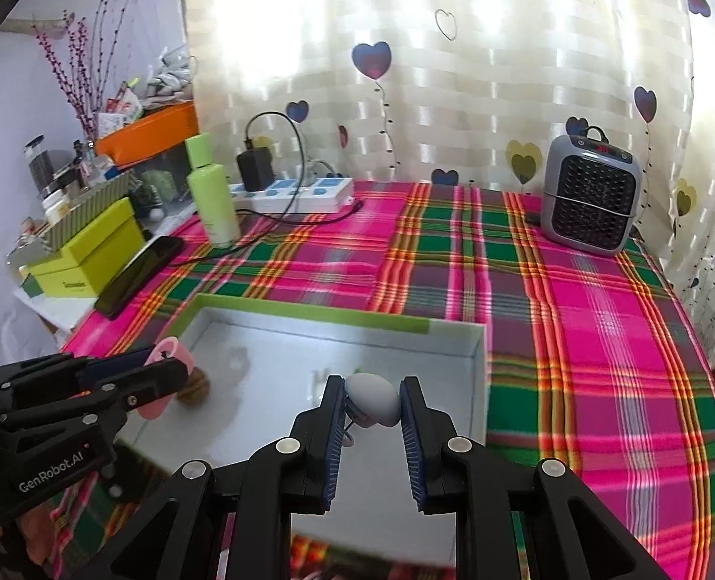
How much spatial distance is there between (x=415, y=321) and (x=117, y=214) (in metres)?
0.485

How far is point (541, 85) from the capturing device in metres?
0.332

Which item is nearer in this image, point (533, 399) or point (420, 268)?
point (533, 399)

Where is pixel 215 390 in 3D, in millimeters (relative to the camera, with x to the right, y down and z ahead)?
(-110, 76, 213)

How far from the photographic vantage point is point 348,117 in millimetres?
468

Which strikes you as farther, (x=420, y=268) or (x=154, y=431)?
(x=420, y=268)

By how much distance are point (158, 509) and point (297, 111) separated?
59.8cm

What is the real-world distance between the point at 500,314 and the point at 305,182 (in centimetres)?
34.4

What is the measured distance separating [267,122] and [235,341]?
1.530 ft

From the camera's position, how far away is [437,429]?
0.269ft

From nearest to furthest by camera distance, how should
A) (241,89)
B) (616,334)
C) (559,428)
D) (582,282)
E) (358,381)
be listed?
(358,381) < (559,428) < (616,334) < (582,282) < (241,89)

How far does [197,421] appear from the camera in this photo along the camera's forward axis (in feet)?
0.633

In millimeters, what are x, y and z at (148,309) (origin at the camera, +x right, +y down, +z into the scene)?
(-245, 19, 306)

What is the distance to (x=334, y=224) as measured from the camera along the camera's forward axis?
38.9 cm

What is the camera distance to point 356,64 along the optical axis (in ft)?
1.261

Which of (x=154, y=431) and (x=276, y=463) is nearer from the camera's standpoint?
(x=276, y=463)

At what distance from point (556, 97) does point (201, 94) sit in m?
0.603

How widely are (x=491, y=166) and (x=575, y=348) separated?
0.363m

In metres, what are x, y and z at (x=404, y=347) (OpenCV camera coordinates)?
(0.034, 0.041, 0.221)

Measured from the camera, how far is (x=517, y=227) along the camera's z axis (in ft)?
1.139

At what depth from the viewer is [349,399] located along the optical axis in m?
0.108

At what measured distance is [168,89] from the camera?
0.392m

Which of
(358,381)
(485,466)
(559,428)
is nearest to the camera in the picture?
(485,466)
